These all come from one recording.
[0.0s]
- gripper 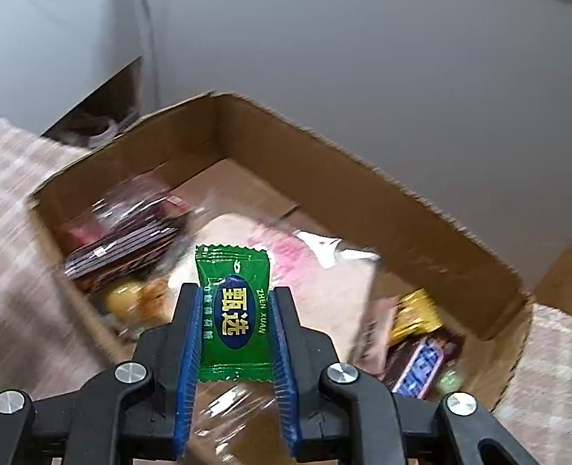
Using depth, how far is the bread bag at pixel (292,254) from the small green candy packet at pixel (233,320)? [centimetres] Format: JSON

{"value_cm": 9.5}

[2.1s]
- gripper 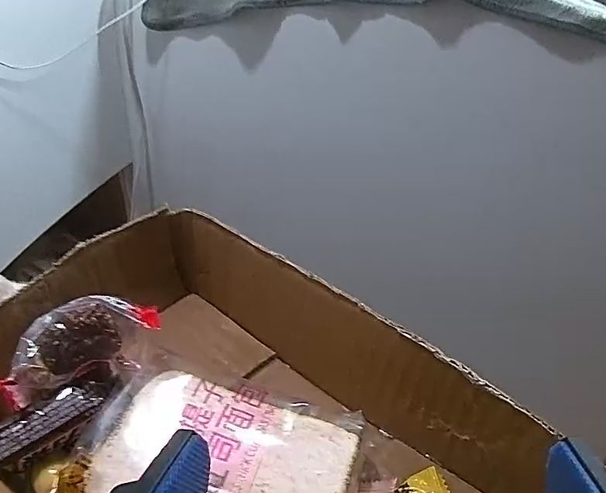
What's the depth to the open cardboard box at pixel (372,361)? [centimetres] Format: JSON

{"value_cm": 21.1}

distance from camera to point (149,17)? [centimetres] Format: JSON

{"value_cm": 59.8}

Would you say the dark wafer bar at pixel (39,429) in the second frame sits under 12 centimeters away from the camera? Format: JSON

{"value": false}

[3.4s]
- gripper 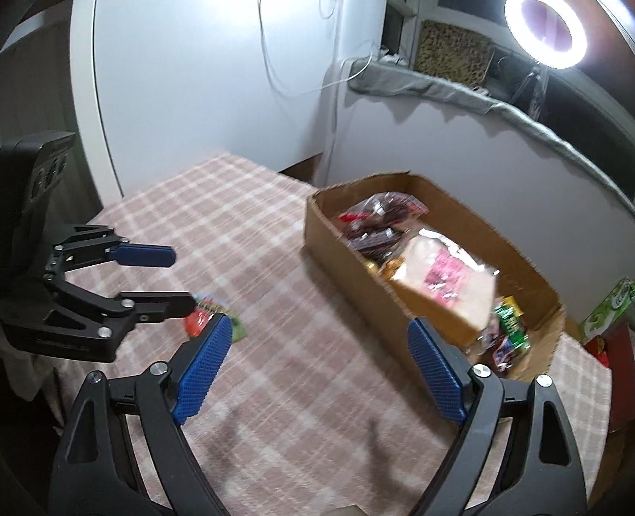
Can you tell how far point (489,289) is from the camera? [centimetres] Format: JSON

{"value_cm": 19.7}

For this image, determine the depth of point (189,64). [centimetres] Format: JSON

{"value_cm": 29.1}

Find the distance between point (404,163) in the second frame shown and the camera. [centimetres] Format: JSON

{"value_cm": 60.0}

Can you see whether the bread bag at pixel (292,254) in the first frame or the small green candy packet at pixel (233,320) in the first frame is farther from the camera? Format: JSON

{"value": "bread bag"}

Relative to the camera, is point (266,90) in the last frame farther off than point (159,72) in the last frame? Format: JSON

{"value": true}

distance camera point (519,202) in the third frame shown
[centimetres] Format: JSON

{"value_cm": 48.8}

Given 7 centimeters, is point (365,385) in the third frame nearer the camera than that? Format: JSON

{"value": false}

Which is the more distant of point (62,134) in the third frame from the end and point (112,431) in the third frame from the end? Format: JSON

{"value": "point (62,134) in the third frame from the end"}

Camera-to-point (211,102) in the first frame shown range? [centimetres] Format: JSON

{"value_cm": 27.9}

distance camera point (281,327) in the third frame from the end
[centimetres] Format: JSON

{"value_cm": 10.3}

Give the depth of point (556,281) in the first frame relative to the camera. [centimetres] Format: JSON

{"value_cm": 69.0}

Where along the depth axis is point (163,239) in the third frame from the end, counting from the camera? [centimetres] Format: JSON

{"value_cm": 21.1}

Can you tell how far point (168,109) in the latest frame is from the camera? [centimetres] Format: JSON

{"value_cm": 31.6}

